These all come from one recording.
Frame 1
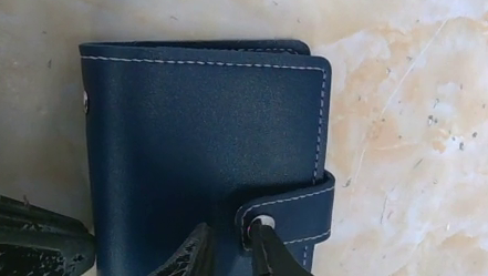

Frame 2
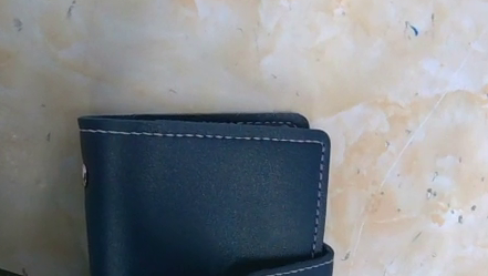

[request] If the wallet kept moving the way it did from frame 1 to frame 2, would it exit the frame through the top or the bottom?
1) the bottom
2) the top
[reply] 1) the bottom
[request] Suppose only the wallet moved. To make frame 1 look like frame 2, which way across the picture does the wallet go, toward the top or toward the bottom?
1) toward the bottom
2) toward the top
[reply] 1) toward the bottom
